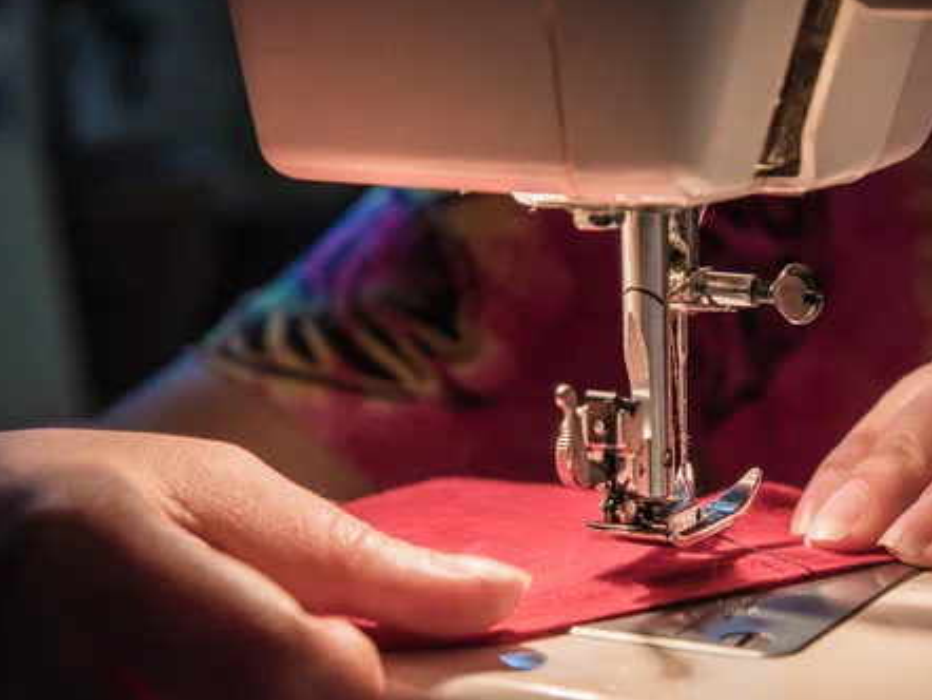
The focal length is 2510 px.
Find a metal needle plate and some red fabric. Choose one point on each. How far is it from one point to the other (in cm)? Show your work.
Metal needle plate: pixel (753, 618), depth ~ 47.6 cm
Red fabric: pixel (593, 559), depth ~ 50.5 cm
Gap across the image ~ 3.2 cm
Depth gap = 50.5 - 47.6 = 2.9 cm
Straight-line distance = sqrt(gap across the image**2 + depth gap**2) = sqrt(3.2**2 + 2.9**2) = 4.3 cm
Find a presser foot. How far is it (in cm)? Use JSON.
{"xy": [627, 475], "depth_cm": 48.7}
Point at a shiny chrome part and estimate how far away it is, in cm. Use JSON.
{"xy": [661, 386], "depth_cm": 48.5}
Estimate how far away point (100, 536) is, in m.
0.434
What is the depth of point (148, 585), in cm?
43.0
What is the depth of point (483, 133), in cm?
45.8
